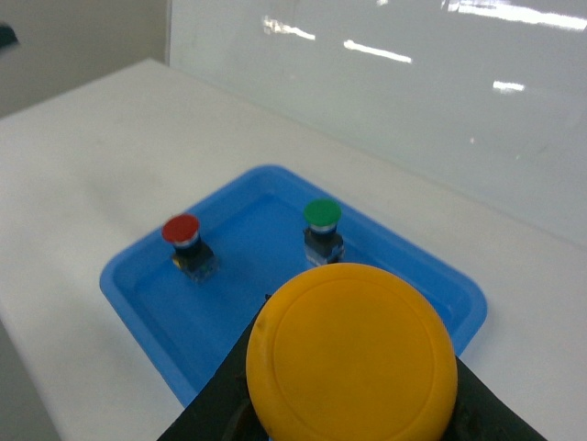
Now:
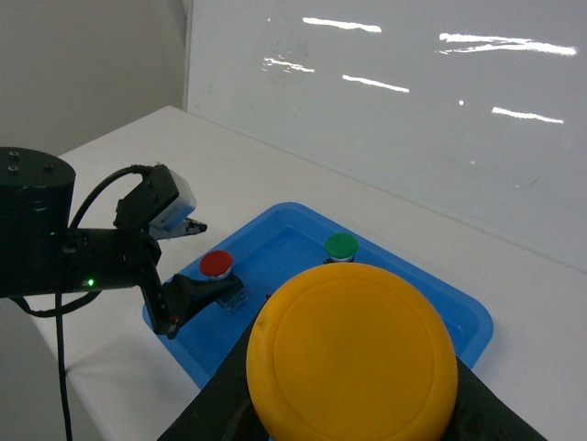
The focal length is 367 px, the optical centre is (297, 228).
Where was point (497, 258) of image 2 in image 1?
[495, 234]
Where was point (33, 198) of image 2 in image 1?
moved
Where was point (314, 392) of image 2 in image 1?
moved
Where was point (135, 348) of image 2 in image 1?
[89, 320]
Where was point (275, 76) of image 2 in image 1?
[262, 27]
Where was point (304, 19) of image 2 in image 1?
out of view
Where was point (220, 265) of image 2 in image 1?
[186, 231]
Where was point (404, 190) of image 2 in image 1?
[398, 157]
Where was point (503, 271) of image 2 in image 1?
[501, 248]
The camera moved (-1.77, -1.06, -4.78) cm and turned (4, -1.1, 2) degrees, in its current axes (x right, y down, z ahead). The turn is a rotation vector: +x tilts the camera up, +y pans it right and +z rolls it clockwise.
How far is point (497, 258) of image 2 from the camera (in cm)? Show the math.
In image 1: (495, 234)
Lens distortion: small
Without the rotation = (495, 234) rotated by (-4, 1.1, -2) degrees = (505, 253)
Parallax in x = 505 - 497 = 8 px, too small to triangulate
Depth ~ 47.2 cm
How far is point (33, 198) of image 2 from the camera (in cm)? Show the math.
In image 1: it moved, so can't triangulate
Depth ~ 23.5 cm
